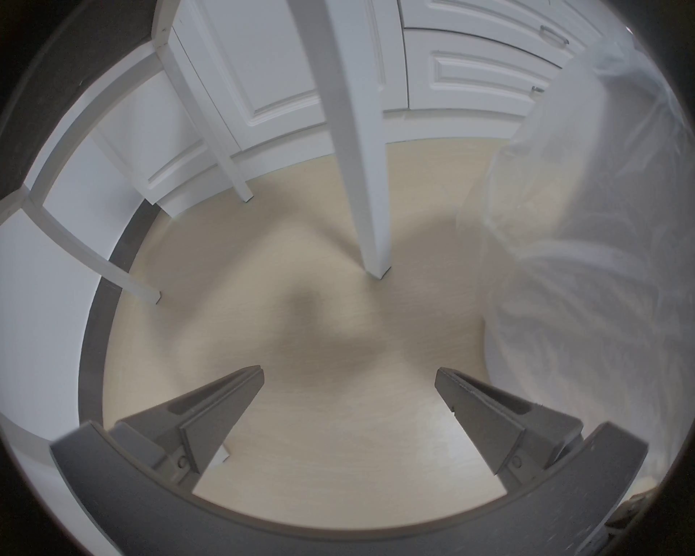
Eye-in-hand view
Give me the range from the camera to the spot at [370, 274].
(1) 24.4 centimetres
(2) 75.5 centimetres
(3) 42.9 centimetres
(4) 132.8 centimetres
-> (1)
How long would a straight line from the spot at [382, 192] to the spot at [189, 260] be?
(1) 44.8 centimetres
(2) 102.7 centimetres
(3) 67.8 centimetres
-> (1)
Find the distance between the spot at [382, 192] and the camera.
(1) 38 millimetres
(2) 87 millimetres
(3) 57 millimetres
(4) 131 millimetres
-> (4)
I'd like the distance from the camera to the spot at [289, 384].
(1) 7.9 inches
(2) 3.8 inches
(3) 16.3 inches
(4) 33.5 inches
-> (1)
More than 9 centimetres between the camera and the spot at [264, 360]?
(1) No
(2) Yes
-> (2)
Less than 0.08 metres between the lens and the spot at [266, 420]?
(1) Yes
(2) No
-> (2)
